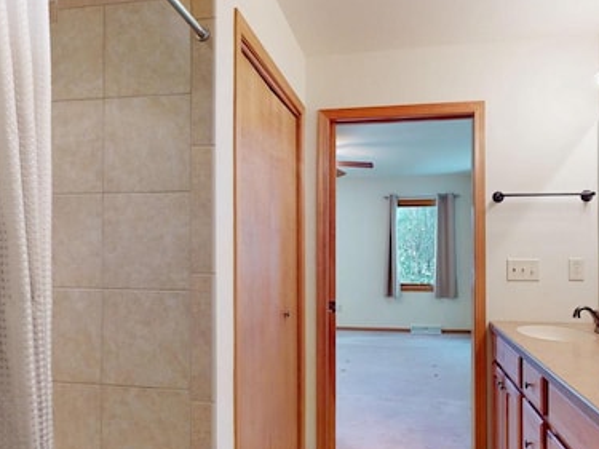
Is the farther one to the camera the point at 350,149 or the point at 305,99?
the point at 350,149

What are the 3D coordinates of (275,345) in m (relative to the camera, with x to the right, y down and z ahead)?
(-0.10, 0.56, 1.98)

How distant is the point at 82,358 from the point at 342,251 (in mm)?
5519

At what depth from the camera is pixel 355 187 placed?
6854 millimetres

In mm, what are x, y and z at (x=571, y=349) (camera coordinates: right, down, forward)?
(1046, 479, 1564)

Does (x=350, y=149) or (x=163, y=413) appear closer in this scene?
(x=163, y=413)

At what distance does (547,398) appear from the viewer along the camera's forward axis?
1.39 metres

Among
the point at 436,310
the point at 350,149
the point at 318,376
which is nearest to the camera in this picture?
the point at 318,376

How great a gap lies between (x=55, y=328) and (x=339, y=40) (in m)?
1.91

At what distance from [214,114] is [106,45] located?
1.59 ft

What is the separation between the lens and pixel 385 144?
476cm

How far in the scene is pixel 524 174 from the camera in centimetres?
229

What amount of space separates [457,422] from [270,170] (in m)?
2.29

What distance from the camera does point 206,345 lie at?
134 cm

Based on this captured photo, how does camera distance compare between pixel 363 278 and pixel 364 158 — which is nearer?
pixel 364 158

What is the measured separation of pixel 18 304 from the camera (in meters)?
0.62

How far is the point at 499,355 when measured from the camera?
6.82 ft

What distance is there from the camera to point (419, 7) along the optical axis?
2.07 m

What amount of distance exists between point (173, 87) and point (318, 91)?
1.28m

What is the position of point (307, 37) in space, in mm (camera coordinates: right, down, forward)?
(53, -990, 2381)

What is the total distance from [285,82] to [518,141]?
4.24 ft

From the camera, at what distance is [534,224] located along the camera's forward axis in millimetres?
2269

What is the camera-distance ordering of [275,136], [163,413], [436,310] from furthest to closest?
[436,310] → [275,136] → [163,413]
